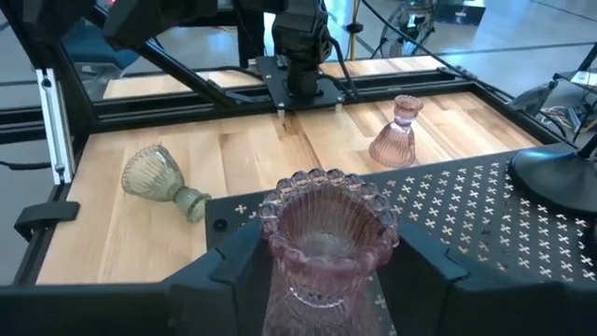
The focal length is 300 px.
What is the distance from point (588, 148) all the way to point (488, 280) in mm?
224

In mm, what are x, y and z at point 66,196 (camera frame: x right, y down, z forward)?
(-290, 34, 377)

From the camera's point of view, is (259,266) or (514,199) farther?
(514,199)

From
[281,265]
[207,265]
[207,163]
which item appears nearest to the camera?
[207,265]

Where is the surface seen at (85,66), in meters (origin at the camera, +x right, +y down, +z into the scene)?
(-1.243, -0.613, 1.761)

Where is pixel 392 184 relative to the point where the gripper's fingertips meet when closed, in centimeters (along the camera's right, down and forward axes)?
(6.2, -0.7, 11.7)

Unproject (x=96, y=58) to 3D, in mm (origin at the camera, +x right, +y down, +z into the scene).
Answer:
(-1156, -640, 1731)

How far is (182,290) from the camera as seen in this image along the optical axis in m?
0.037

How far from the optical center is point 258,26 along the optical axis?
33.66 inches

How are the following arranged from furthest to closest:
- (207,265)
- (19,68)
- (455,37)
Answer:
(455,37), (19,68), (207,265)

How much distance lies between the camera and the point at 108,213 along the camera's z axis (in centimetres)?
36.0

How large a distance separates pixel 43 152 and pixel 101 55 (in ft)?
5.222

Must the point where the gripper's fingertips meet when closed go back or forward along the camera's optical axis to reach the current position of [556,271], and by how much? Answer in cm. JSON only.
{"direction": "forward", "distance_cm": 6.9}

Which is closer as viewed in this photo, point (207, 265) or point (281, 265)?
point (207, 265)

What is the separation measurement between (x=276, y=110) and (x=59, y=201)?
336mm

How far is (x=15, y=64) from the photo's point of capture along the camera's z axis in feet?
7.835

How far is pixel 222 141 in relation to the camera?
471 mm

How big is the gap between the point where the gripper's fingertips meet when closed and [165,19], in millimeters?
134

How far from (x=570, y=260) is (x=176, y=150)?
44.8cm

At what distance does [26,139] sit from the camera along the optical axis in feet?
1.477

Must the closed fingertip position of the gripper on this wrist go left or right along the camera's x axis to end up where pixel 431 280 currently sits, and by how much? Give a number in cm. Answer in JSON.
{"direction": "right", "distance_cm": 2.0}

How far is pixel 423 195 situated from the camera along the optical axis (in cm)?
22.0

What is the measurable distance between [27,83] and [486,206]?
2963 millimetres

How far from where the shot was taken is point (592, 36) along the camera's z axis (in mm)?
3451

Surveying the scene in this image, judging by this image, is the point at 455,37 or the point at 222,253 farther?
the point at 455,37

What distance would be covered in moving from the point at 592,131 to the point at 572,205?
2.550m

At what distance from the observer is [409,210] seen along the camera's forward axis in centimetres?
20.8
